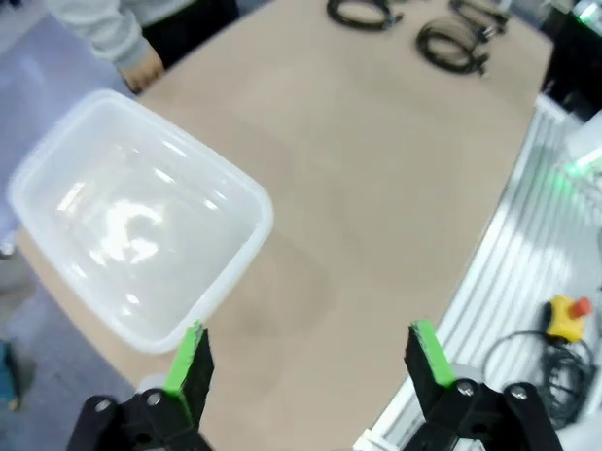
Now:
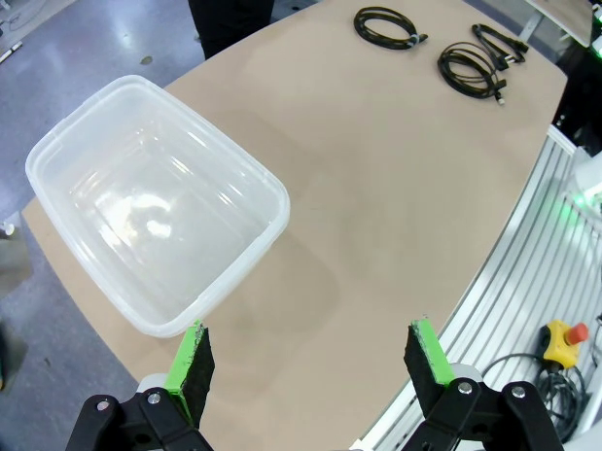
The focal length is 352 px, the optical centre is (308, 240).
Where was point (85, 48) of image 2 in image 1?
[63, 59]
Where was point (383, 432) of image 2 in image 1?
[391, 420]
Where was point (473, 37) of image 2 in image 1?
[450, 12]
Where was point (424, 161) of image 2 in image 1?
[409, 146]
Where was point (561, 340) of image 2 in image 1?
[565, 315]
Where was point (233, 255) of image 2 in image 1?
[224, 260]
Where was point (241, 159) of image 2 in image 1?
[220, 167]
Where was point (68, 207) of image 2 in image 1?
[57, 229]
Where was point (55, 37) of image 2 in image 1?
[33, 51]
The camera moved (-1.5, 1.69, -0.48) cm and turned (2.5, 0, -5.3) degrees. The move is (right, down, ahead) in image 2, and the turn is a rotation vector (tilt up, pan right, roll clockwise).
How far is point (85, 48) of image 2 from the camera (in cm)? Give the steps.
In image 1: (63, 59)
Lens distortion: too large to triangulate
Depth ≈ 181.0 cm
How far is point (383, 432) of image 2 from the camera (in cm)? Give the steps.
In image 1: (391, 420)
Lens distortion: too large to triangulate
Depth ≈ 51.9 cm
